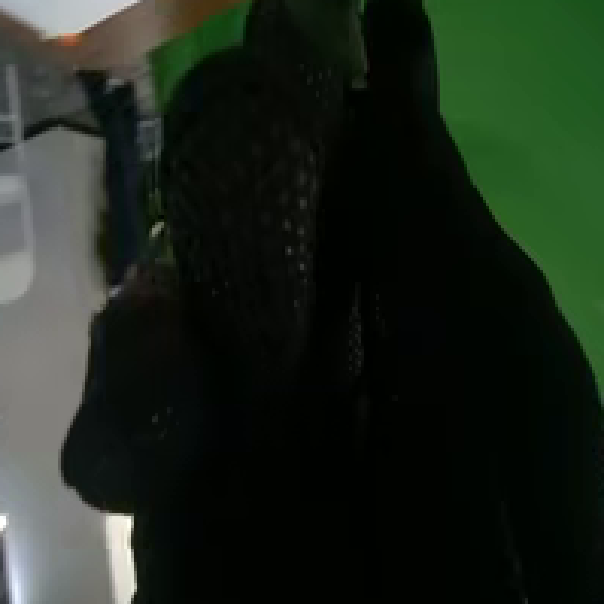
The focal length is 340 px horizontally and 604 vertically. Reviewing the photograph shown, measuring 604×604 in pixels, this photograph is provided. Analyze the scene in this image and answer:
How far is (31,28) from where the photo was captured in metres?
0.316

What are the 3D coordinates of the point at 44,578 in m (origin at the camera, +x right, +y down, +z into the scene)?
(-2.047, 1.232, 2.697)

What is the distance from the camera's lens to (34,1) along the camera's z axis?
0.957 feet

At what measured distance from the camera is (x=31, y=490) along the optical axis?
2.659 m

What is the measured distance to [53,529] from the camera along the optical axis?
2663mm

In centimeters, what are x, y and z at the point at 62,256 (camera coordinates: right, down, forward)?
(-177.3, -18.9, 252.0)

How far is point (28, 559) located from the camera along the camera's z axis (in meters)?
2.701

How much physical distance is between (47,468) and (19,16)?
3032mm

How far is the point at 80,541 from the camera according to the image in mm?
2648

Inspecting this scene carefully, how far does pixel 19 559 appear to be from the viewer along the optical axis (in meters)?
2.711

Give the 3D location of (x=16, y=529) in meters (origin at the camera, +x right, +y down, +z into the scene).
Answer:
(-2.259, 1.013, 2.696)

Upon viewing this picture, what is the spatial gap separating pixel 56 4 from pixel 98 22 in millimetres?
37

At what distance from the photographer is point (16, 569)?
271.8 cm

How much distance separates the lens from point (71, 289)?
8.332ft
